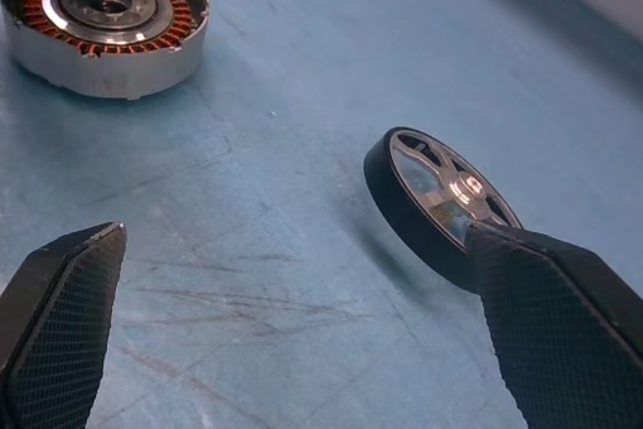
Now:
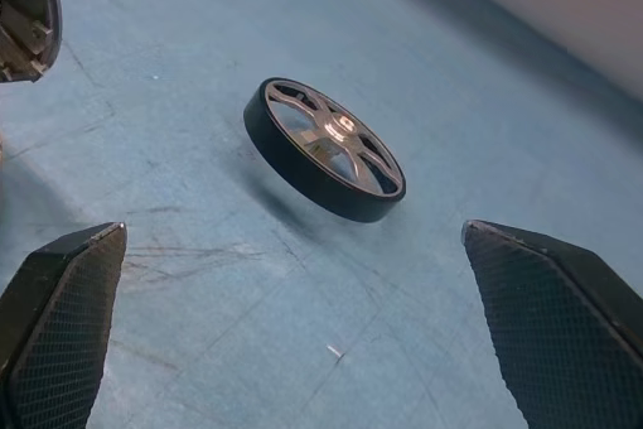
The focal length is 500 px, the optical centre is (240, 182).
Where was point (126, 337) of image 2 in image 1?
[230, 392]
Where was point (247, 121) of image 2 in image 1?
[367, 170]
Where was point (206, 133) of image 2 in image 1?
[320, 176]
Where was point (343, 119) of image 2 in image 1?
[471, 179]
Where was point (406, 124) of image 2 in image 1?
[532, 181]
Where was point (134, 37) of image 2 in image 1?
[254, 68]
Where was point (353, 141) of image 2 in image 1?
[480, 205]
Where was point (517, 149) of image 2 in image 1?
out of view
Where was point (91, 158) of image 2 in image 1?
[207, 195]
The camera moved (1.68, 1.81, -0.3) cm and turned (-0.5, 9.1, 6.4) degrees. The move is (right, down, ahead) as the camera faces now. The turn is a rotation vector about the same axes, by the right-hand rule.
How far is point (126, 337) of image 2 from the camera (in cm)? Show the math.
Same point in image 1: (230, 392)
Lens distortion: small
Corrected for the turn = (230, 392) rotated by (0.5, -9.1, -6.4) degrees = (174, 394)
Parallax in y = 394 - 337 = 57 px
Pixels from centre = 394 - 182 = 212 px
Depth = (focal length * move down - pixels from centre * move ahead) / parallax = (500 * 1.81 - 212 * (-0.3)) / 57 = (905 - (-63.6)) / 57 = 968.6 / 57 = 17.0 cm
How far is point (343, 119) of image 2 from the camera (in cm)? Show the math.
Same point in image 1: (471, 179)
Lens distortion: small
Corrected for the turn = (471, 179) rotated by (0.5, -9.1, -6.4) degrees = (379, 155)
Parallax in x = 379 - 343 = 36 px
Pixels from centre = 379 - 240 = 139 px
Depth = (focal length * move right - pixels from centre * move ahead) / parallax = (500 * 1.68 - 139 * (-0.3)) / 36 = (840 - (-41.7)) / 36 = 881.7 / 36 = 24.5 cm
